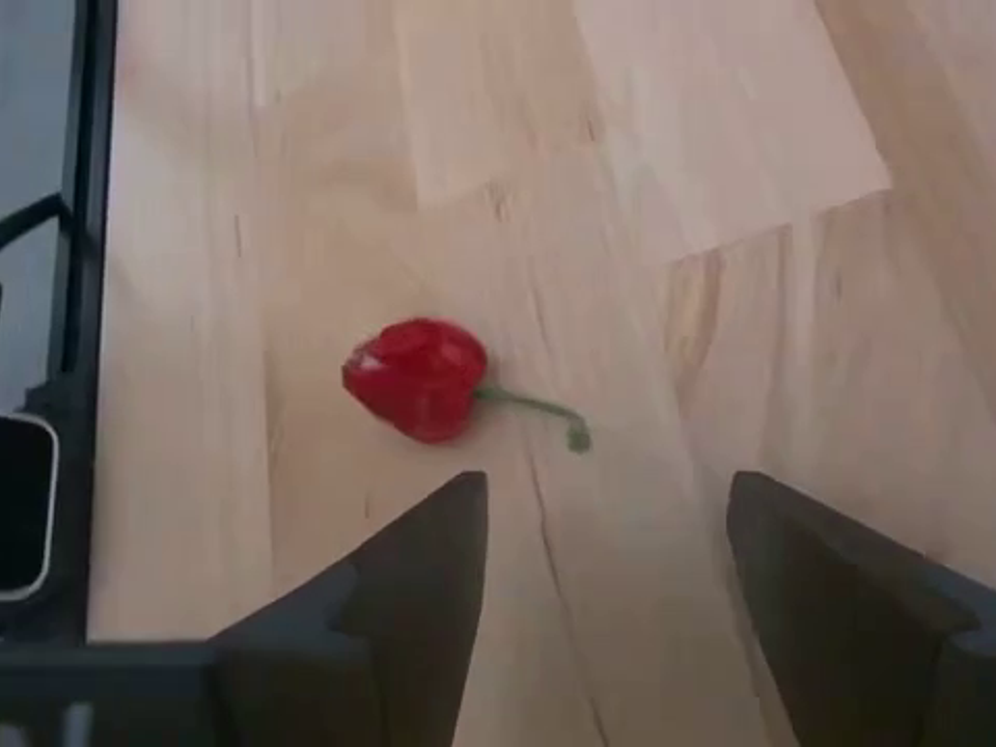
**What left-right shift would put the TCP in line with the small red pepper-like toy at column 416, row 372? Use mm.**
About 35 mm to the left, I think.

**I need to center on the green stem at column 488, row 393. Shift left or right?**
Should be left.

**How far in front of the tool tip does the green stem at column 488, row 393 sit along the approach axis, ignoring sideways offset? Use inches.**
I'd say 1.1 in.

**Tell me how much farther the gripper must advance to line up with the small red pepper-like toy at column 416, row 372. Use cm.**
Still 1.7 cm.

